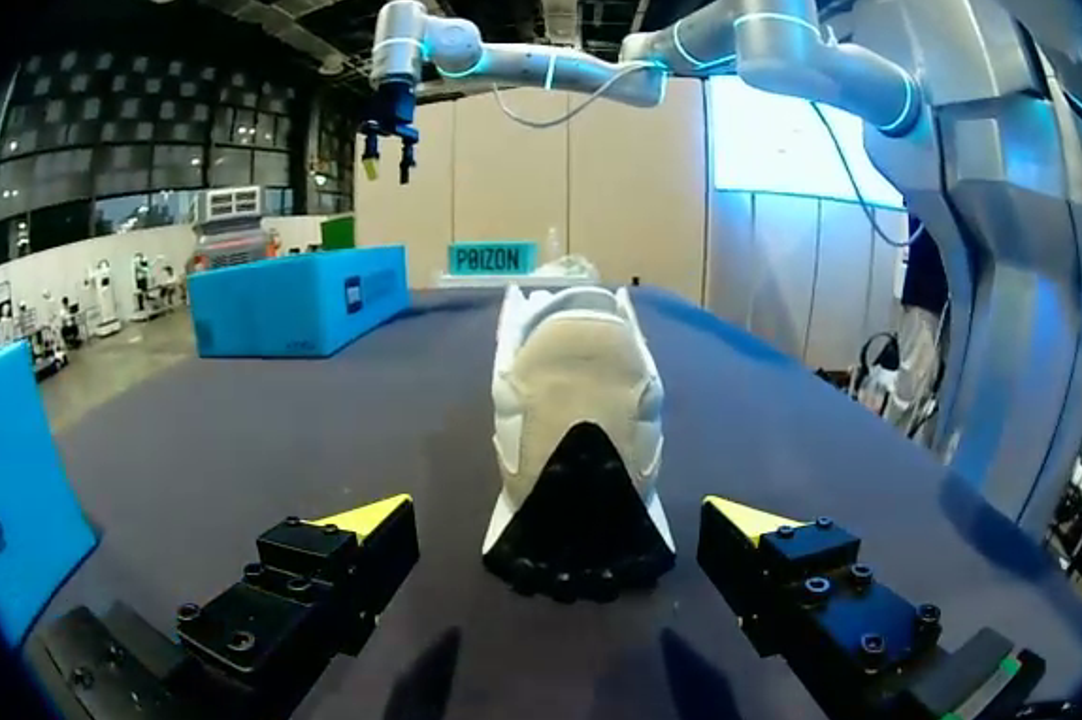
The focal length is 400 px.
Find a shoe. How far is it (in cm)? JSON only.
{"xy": [577, 530], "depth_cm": 14.7}
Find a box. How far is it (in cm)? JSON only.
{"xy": [289, 306], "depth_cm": 45.9}
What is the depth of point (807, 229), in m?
2.06
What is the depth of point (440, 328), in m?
0.65
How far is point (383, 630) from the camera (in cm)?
12.8
